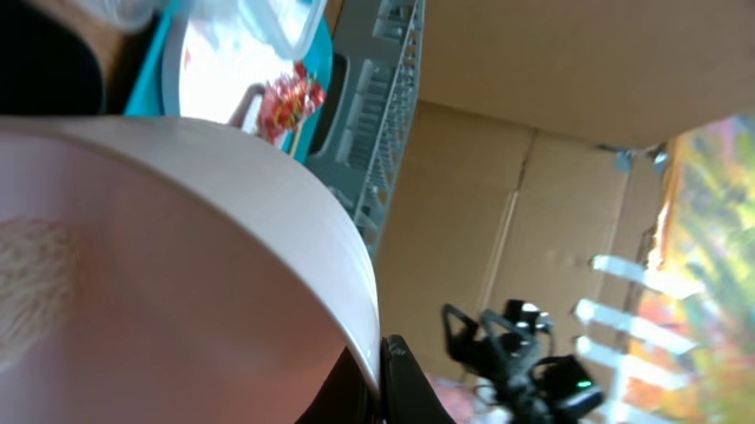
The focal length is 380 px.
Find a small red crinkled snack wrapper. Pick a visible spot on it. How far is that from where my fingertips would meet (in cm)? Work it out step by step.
Where the fingertips would meet: at (375, 348), depth ≈ 9.5 cm
Small red crinkled snack wrapper: at (295, 93), depth ≈ 37.3 cm
Ahead = object depth - fingertip depth = 37.3 - 9.5 = 27.8 cm
Right of the fingertips ≈ -8.0 cm
Down from the fingertips ≈ -15.1 cm
Distance = sqrt(ahead^2 + right^2 + down^2) = sqrt(27.8^2 + (-8.0)^2 + (-15.1)^2) = 32.6 cm
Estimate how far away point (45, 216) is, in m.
0.101
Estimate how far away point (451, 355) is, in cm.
56.7
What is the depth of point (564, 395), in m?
0.527
